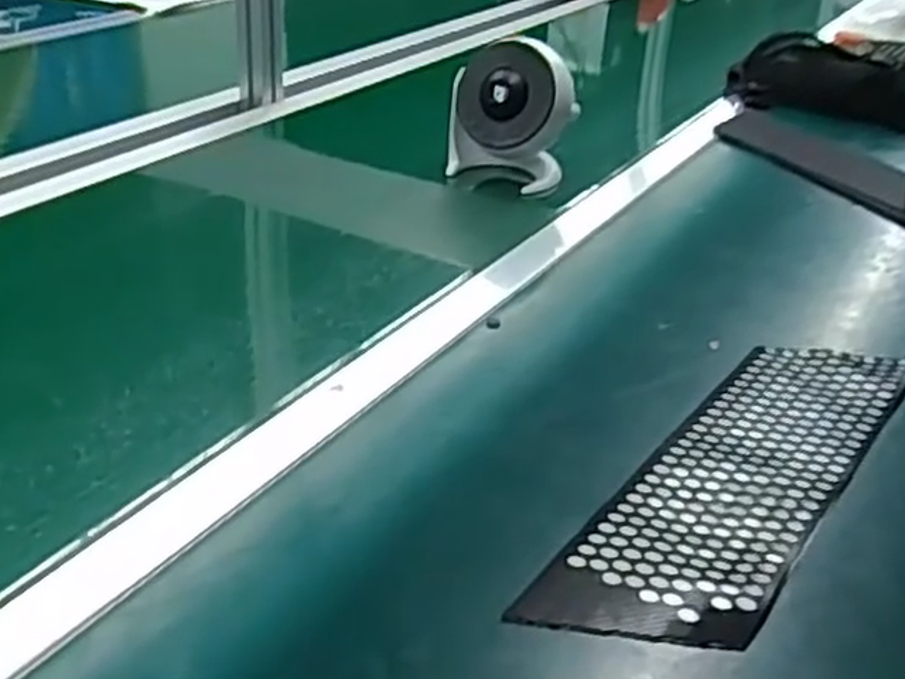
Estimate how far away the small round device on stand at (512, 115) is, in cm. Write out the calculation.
Opposite edges: (521, 36), (521, 195)
Real span ≈ 16.0 cm
Span in pixels = 195 − 36 = 159 px
Focal length ≈ 980 px
Distance = focal length × real span ÷ span in pixels = 980 × 16.0 ÷ 159 = 98.6 cm
